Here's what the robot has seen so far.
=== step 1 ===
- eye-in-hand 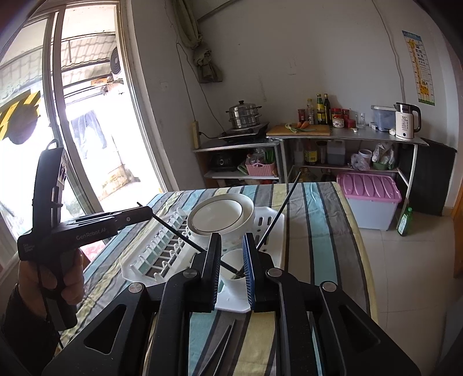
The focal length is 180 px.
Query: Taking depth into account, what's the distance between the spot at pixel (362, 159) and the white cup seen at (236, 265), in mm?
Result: About 1383 mm.
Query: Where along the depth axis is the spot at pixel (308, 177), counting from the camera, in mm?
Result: About 1480 mm.
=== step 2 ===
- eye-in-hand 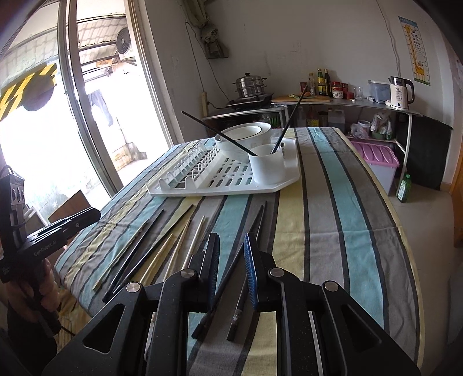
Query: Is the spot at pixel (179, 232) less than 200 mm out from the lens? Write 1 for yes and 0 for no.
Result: 0
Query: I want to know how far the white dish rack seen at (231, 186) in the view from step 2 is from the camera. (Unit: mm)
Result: About 373 mm.
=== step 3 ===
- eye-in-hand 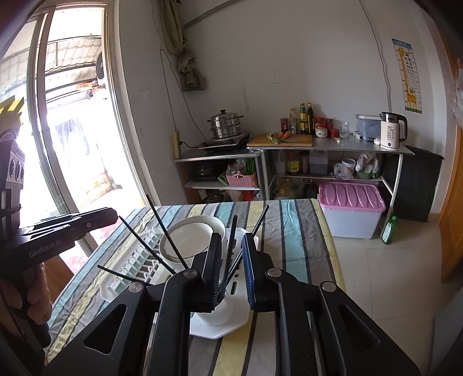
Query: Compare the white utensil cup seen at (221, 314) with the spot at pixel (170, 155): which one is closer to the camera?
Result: The white utensil cup seen at (221, 314).
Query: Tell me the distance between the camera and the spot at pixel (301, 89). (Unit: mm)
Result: About 1195 mm.
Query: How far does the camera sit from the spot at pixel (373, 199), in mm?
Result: About 1004 mm.
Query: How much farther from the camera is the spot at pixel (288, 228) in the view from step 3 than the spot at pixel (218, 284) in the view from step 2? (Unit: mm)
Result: 249 mm.
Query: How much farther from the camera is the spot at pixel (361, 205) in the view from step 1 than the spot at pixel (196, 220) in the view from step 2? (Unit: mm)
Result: 682 mm.
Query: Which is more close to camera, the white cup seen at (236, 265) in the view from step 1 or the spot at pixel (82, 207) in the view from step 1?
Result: The white cup seen at (236, 265) in the view from step 1.
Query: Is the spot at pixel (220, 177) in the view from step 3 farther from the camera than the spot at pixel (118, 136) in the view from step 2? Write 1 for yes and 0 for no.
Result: 0
